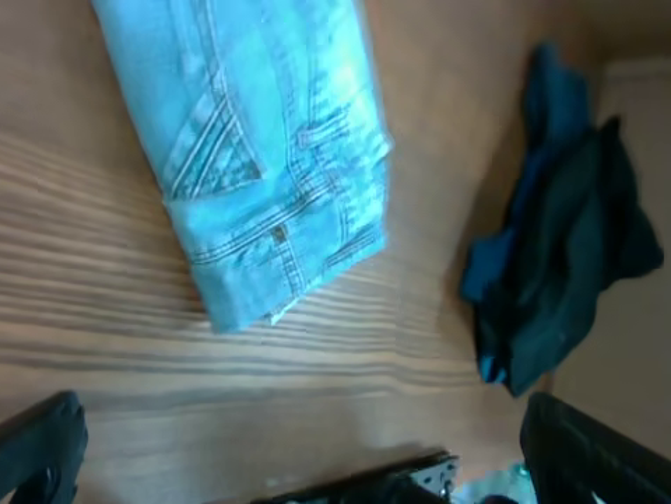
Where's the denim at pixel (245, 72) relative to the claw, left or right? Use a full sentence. Relative to the gripper, the denim at pixel (245, 72) is on the left.
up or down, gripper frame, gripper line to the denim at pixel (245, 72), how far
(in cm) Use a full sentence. Aligning the fingers with the denim at pixel (245, 72), as seen in the wrist camera, takes a vertical move of 5.1 cm up.
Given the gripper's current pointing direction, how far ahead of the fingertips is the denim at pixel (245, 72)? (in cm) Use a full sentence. The denim at pixel (245, 72) lies ahead of the gripper tips, along the gripper axis, by 20.8 cm.
